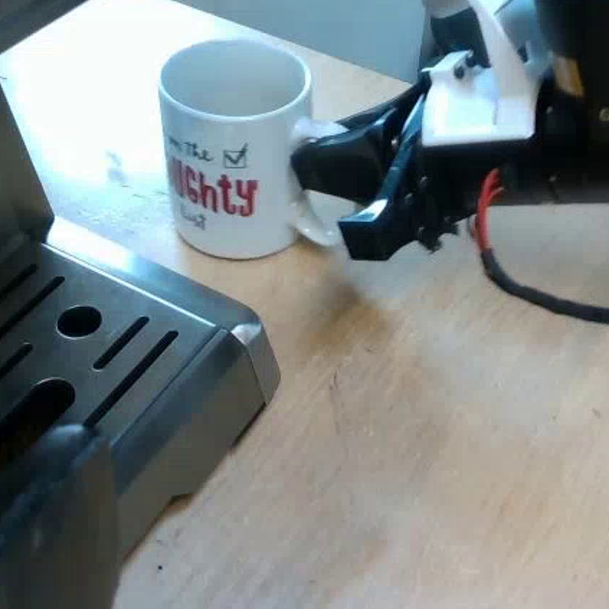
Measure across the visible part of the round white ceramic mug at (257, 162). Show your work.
Physical size ≈ 11.7 cm
Edges: (243, 40), (268, 254)
Size in pixels = √((268 - 243)² + (254 - 40)²) = 215 px
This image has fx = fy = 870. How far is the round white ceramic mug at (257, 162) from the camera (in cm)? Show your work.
Depth = focal length × physical size / size in pixels = 870 × 11.7 / 215 = 47.3 cm
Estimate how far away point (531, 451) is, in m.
0.414
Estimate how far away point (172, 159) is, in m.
0.446
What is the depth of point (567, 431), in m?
0.423
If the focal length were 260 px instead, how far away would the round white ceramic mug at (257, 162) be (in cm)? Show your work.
Depth = focal length × physical size / size in pixels = 260 × 11.7 / 215 = 14.1 cm
